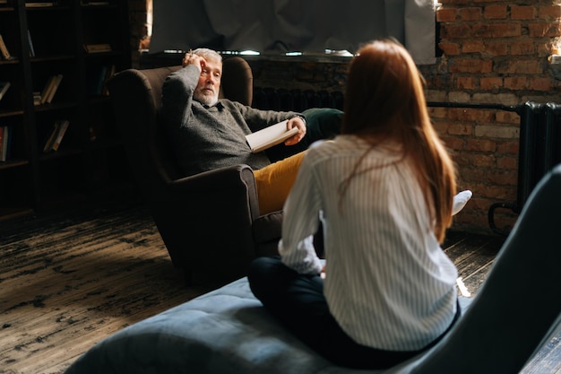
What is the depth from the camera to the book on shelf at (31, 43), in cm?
491.8
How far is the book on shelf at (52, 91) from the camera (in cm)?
505.9
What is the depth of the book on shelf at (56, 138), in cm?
515.6
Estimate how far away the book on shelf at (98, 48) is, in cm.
537.1
